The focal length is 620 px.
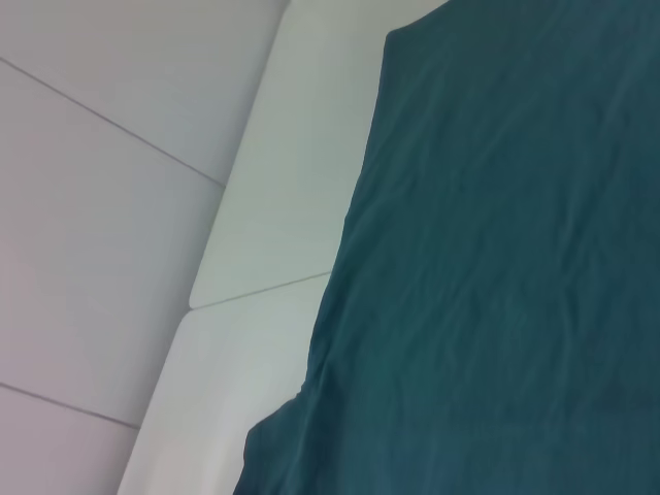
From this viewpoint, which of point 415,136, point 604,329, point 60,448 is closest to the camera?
point 604,329

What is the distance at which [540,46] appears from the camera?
1.706 feet

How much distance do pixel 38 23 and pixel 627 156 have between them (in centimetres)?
78.1

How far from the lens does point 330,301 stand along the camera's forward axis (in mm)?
587

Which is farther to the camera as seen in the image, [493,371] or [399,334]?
[399,334]

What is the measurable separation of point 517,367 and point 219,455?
36.3 centimetres

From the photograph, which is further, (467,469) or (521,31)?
(521,31)

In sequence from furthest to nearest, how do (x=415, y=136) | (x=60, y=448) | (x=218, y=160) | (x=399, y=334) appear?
1. (x=218, y=160)
2. (x=60, y=448)
3. (x=415, y=136)
4. (x=399, y=334)

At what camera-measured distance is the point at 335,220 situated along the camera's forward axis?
0.665 metres

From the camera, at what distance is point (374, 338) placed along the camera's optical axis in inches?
20.47

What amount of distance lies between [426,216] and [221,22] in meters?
0.653

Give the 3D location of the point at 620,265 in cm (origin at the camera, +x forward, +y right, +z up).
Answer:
(37.2, 16.8, -0.9)

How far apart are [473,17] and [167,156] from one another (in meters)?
0.518

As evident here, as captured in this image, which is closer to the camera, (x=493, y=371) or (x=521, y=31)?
(x=493, y=371)

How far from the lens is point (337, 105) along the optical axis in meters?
0.784

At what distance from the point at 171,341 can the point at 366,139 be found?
16.77 inches

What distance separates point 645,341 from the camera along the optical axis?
1.114ft

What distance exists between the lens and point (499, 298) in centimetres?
43.3

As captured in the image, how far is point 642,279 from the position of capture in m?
0.356

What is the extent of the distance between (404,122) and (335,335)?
231mm

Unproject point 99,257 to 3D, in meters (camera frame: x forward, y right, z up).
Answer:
(0.863, -0.325, -0.011)

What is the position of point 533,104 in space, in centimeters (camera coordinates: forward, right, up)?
(49.6, 15.6, 11.4)

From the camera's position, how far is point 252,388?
647 mm
